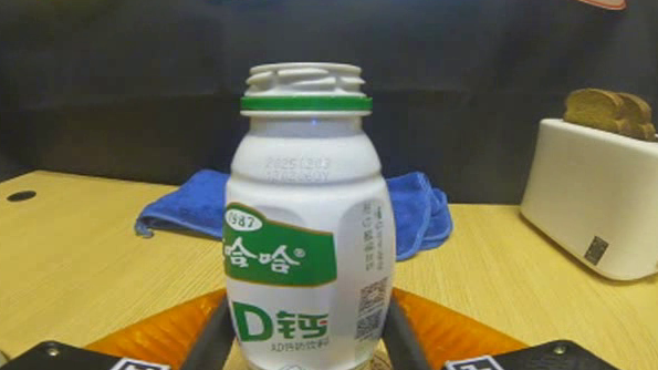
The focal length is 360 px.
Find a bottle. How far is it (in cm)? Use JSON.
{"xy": [307, 234], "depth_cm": 10.1}
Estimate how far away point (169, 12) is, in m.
0.475
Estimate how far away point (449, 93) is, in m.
0.433
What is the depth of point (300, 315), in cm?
11.0
